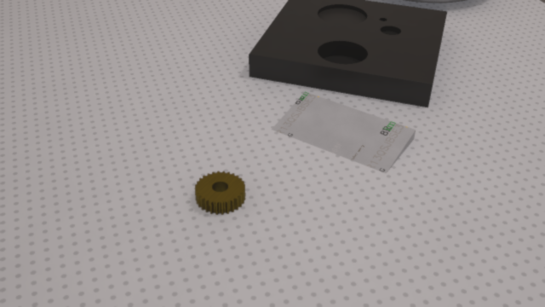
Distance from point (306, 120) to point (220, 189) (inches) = 4.5
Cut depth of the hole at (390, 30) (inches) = 0.2
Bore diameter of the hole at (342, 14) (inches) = 2.1
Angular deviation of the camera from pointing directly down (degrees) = 53
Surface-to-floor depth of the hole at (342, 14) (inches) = 0.2
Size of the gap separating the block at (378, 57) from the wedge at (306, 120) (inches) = 1.0
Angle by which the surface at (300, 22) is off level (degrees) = 0
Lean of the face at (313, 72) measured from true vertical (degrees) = 0
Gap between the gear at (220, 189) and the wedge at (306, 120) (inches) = 3.1
